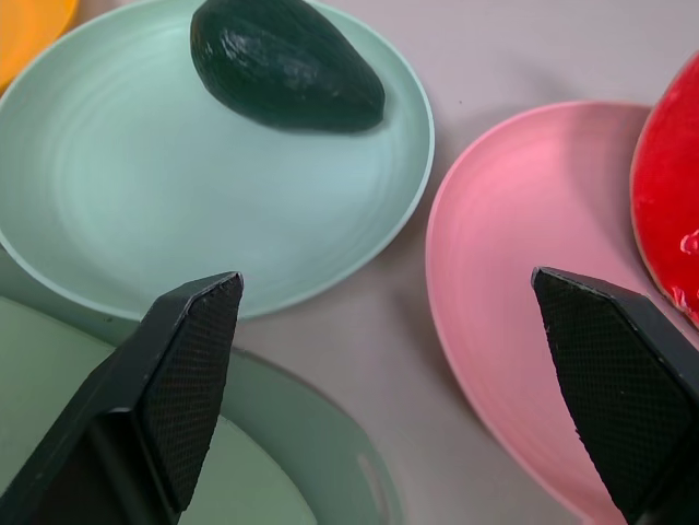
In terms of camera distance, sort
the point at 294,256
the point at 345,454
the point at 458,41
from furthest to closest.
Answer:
the point at 458,41 → the point at 294,256 → the point at 345,454

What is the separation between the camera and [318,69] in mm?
186

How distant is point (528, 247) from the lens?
0.190 m

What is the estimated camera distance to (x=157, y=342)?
6.5 cm

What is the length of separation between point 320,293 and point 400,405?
2.10 inches

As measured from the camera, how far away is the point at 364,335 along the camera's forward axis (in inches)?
6.67

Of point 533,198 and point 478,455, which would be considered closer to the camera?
point 478,455

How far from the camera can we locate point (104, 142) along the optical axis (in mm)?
210

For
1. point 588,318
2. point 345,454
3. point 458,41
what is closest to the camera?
point 588,318

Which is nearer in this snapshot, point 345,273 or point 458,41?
point 345,273

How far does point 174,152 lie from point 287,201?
0.210 feet

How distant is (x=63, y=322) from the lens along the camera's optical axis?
16.5 centimetres

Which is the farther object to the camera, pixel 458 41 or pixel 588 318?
pixel 458 41

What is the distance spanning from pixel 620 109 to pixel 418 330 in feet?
0.518

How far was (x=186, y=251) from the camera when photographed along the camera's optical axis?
185mm

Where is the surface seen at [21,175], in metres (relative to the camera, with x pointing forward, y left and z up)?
(0.188, 0.142, 0.038)

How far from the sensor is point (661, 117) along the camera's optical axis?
17.0 cm

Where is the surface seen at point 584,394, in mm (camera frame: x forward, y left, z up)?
(81, -45, -25)

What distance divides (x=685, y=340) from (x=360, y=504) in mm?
110

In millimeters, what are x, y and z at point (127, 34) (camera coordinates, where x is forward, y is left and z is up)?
(230, 117, 123)

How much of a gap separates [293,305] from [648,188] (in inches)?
6.06

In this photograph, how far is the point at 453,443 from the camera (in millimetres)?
151

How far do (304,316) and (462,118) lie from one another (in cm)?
13.8
